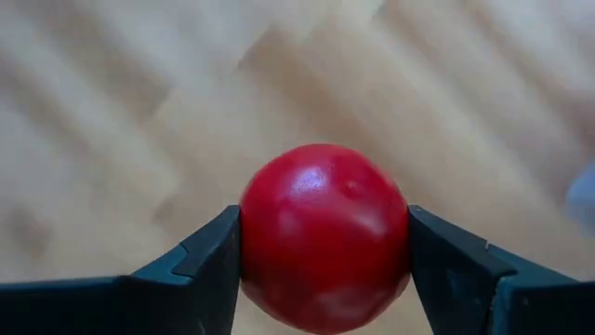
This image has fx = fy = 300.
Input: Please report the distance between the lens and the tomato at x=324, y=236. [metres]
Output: The tomato at x=324, y=236 sits about 0.086 metres away.
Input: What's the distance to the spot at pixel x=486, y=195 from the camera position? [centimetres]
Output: The spot at pixel x=486, y=195 sits about 22.0 centimetres away.
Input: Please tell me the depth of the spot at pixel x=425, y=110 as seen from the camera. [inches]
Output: I'd estimate 8.5 inches.
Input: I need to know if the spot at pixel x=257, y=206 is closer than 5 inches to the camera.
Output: yes
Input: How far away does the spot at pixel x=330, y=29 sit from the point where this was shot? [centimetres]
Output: Its depth is about 21.1 centimetres.
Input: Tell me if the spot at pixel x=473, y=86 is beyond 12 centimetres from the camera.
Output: yes
